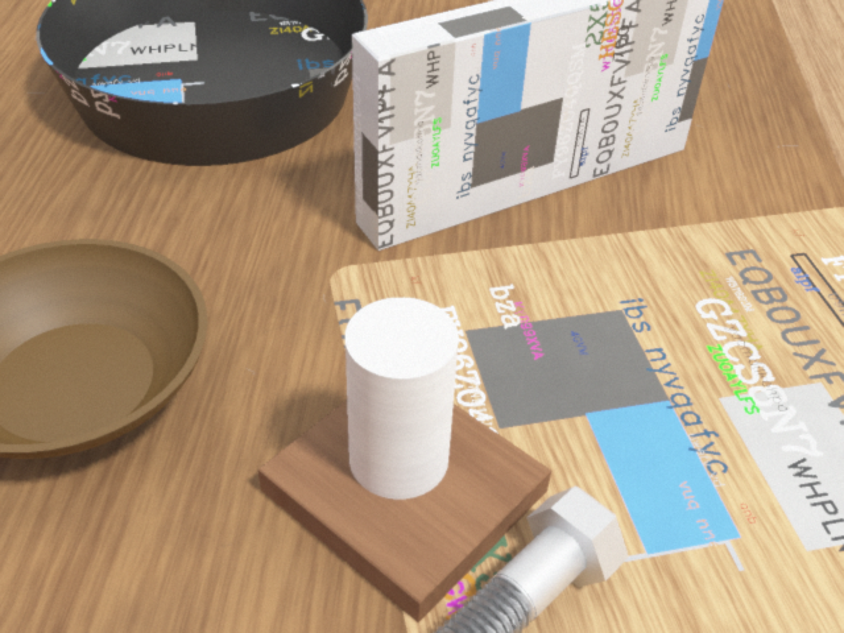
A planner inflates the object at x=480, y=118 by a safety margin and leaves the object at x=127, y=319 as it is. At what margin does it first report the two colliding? 7.9 cm.
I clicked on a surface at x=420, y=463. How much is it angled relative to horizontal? 90 degrees.
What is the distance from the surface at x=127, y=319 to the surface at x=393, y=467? 12.4 cm.
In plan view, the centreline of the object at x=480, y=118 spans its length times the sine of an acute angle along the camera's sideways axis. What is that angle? 59 degrees.
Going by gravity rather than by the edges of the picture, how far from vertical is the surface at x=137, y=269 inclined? 33 degrees.
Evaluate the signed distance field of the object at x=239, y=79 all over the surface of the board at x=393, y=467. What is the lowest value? 13.9 cm.
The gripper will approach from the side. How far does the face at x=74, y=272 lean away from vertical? 38 degrees.
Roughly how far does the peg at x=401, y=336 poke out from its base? 5.4 cm.
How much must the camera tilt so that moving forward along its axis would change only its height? 46 degrees.
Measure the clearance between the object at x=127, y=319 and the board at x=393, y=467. 3.4 cm.
